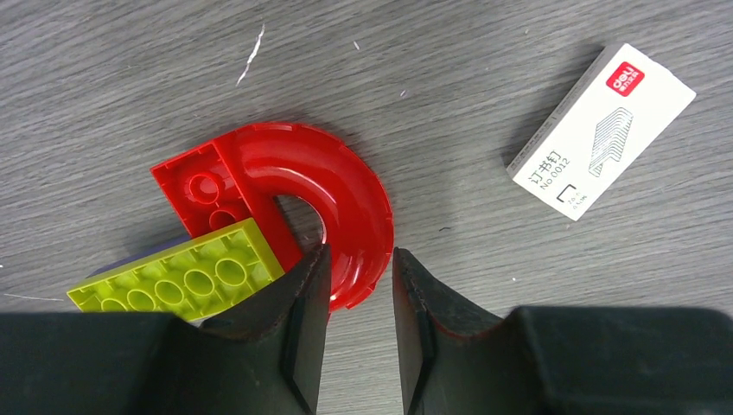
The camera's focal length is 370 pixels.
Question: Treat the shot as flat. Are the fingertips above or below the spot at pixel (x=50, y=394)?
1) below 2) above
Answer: 2) above

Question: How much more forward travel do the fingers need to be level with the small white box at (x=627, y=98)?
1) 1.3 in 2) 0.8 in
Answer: 2) 0.8 in

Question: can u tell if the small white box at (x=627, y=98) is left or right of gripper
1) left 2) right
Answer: 2) right

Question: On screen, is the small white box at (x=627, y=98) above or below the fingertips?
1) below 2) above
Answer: 2) above

